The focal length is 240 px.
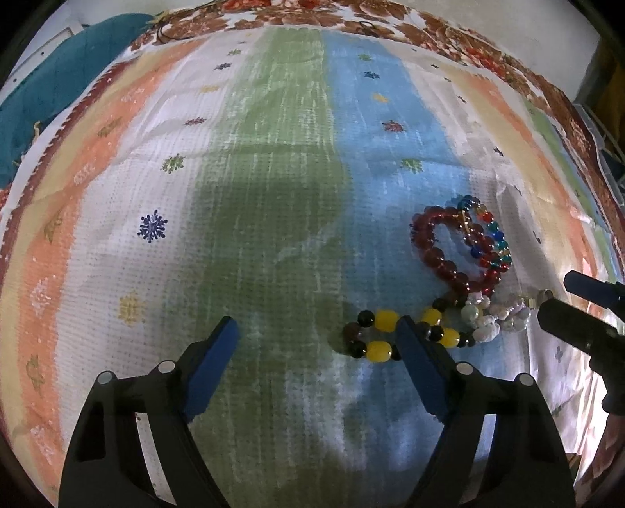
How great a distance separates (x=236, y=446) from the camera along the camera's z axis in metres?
0.089

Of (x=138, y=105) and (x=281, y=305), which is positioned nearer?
(x=281, y=305)

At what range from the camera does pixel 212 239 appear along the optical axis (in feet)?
0.448

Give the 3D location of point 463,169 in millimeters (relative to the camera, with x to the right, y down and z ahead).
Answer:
(135, -81, 180)

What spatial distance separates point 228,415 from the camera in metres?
0.096

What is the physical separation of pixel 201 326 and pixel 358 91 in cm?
26.7

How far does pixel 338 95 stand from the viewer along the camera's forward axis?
209mm

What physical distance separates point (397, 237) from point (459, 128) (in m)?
0.189

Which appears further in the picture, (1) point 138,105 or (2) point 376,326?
(1) point 138,105

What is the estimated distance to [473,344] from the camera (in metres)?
0.123

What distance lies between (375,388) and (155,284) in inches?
5.47

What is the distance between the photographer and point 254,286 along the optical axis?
5.06 inches

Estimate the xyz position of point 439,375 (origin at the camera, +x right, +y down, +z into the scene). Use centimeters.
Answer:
(4.1, 3.9, 6.6)

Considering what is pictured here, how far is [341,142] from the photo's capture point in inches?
7.08

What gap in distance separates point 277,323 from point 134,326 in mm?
88

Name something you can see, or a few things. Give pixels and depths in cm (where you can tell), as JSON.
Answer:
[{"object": "yellow-and-black bead bracelet", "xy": [384, 337]}, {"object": "striped mat", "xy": [273, 195], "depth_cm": 15.3}]

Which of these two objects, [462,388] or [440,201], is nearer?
[462,388]

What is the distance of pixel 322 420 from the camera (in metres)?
0.102
